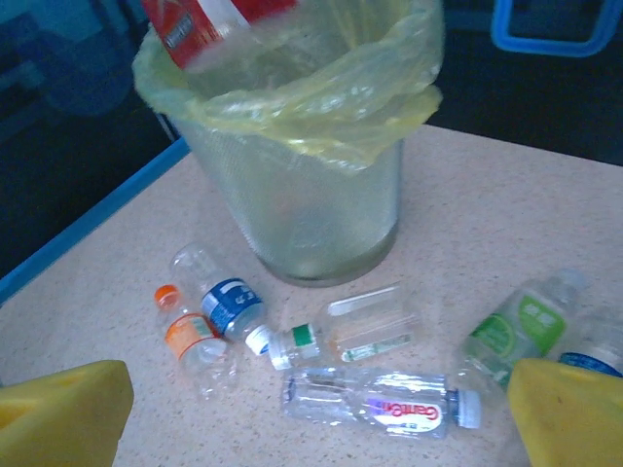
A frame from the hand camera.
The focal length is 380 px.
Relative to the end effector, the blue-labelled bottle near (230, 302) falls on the left.
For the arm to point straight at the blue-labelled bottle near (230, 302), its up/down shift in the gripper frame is 0.186 meters down.
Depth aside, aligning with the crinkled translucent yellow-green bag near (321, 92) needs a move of 0.004 meters right and 0.045 meters up.
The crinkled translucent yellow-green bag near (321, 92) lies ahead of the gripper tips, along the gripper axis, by 0.214 meters.
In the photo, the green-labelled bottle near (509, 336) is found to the right of the gripper.
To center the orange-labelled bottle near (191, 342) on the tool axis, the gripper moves 0.135 meters left and 0.214 meters down.
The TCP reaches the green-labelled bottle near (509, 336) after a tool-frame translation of 0.180 meters right, 0.165 meters down and 0.206 meters forward.
